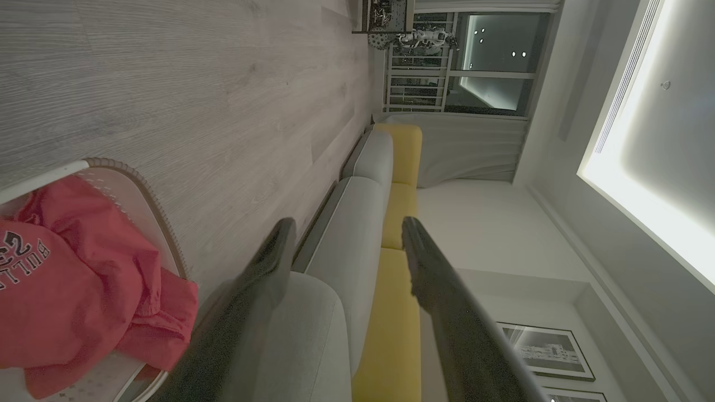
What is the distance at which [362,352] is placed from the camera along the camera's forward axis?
131.0 cm

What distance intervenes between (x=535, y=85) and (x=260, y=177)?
157.26 inches

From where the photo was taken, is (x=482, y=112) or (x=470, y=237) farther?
(x=482, y=112)

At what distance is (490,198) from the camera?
360.0 cm

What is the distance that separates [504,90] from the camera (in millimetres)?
3671

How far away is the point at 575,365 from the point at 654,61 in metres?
2.826

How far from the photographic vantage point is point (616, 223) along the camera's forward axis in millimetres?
2537

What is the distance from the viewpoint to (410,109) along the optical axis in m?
3.815

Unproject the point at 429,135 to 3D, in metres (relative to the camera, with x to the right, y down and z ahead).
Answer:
(0.999, -0.755, 3.661)

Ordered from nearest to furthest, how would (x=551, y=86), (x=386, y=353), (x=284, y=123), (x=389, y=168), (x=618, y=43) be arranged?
(x=284, y=123) < (x=386, y=353) < (x=389, y=168) < (x=618, y=43) < (x=551, y=86)

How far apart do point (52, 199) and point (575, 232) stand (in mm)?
3948

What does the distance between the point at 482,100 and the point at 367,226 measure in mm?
3225

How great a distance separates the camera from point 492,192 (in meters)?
3.748

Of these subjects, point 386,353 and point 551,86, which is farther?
point 551,86

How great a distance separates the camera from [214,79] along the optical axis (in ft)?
2.163

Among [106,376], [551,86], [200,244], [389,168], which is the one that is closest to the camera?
[106,376]

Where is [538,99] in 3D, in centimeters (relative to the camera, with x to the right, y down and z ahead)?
(235.9, -119.3, 345.1)

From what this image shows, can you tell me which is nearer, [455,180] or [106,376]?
[106,376]

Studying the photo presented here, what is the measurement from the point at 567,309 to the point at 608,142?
180.7 centimetres

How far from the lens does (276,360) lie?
0.542 meters

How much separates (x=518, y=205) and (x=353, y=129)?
2.471 meters

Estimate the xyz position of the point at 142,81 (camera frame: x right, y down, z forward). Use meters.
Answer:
(-0.381, -0.198, 0.473)

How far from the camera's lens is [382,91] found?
367.4cm
